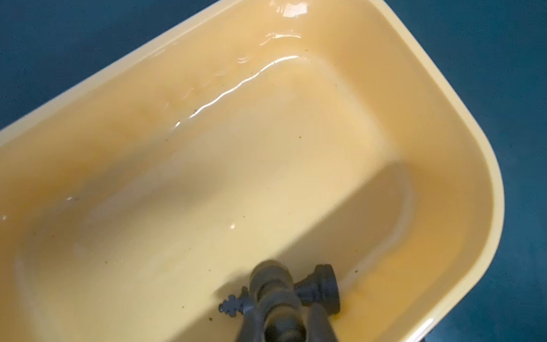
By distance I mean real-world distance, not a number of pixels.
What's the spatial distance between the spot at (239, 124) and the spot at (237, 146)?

about 1.3 centimeters

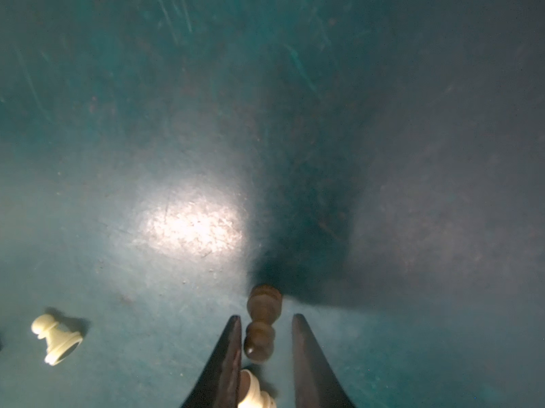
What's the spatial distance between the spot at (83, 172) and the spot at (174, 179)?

about 4.2 centimeters

